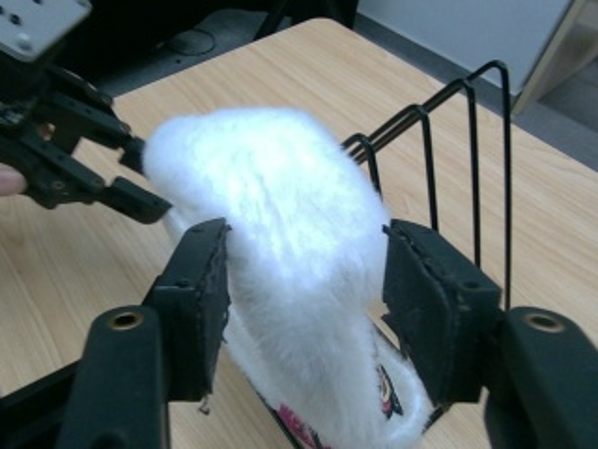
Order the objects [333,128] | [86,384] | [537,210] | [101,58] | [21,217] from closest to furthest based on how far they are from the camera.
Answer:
[86,384], [21,217], [537,210], [333,128], [101,58]

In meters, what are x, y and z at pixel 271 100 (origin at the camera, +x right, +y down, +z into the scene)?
(-0.031, -0.141, 0.460)

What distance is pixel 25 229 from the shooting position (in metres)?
0.339

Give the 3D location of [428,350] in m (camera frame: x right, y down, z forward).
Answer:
(0.026, 0.025, 0.082)

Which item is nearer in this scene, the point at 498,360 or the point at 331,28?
the point at 498,360

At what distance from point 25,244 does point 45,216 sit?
31mm

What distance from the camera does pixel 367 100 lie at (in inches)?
18.35

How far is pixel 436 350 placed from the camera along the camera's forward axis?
0.079 metres

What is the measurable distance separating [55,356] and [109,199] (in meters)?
0.130

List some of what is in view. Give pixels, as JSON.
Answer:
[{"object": "rack", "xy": [475, 141]}]

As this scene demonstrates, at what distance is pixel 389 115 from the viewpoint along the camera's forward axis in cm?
45.1

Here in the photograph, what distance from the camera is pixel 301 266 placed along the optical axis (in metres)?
0.128

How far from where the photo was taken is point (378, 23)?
162.0 cm

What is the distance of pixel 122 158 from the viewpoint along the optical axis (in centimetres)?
26.5

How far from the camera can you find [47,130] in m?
0.246

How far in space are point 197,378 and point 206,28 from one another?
1.905 m

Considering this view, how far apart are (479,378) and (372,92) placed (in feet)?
1.443

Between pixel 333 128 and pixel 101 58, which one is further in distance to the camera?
pixel 101 58
